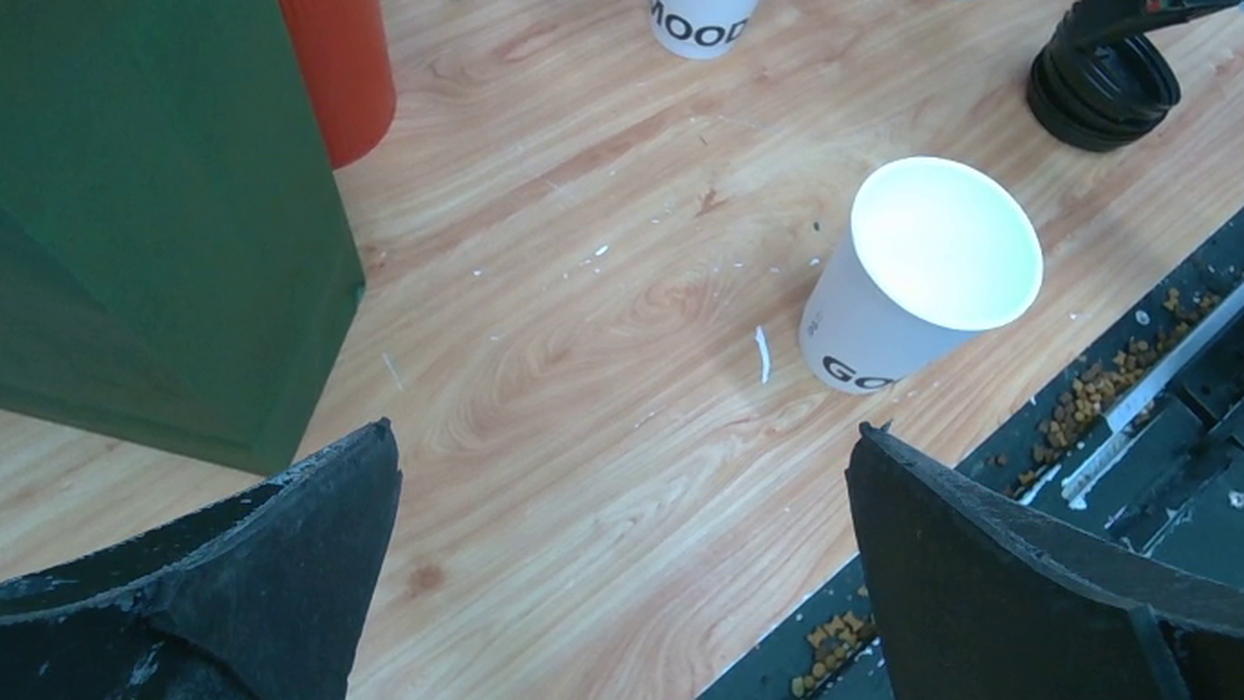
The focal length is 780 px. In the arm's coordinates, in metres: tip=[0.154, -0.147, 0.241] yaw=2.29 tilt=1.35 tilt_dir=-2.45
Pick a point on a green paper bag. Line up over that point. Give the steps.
Green paper bag: pixel (107, 283)
Spot straight below the gripper: (557, 613)
Error right in the image ≈ -0.127 m
Error up in the image ≈ 0.052 m
Image right, in the arm's axes = (cos(yaw), sin(yaw)) = (cos(2.29), sin(2.29)) = (-0.659, 0.752)
Image up, in the arm's axes = (-sin(yaw), cos(yaw)) = (-0.752, -0.659)
Move = error right × image right + error up × image up = -0.127 × (-0.659, 0.752) + 0.052 × (-0.752, -0.659) = (0.045, -0.130) m
Target = tip + move = (0.154, -0.147) + (0.045, -0.130) = (0.199, -0.277) m
Length of the move = √(0.045² + (-0.130)²) = 0.138 m
Lined up before the move (within 0.02 m)? 0.138 ≥ 0.02, so no
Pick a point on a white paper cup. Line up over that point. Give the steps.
White paper cup: pixel (933, 270)
Spot straight below the gripper: (557, 613)
Error right in the image ≈ 0.154 m
Error up in the image ≈ 0.135 m
Image right, in the arm's axes = (cos(yaw), sin(yaw)) = (cos(2.29), sin(2.29)) = (-0.659, 0.752)
Image up, in the arm's axes = (-sin(yaw), cos(yaw)) = (-0.752, -0.659)
Move = error right × image right + error up × image up = 0.154 × (-0.659, 0.752) + 0.135 × (-0.752, -0.659) = (-0.203, 0.027) m
Target = tip + move = (0.154, -0.147) + (-0.203, 0.027) = (-0.049, -0.120) m
Length of the move = √((-0.203)² + 0.027²) = 0.205 m
Lined up before the move (within 0.02 m)? 0.205 ≥ 0.02, so no
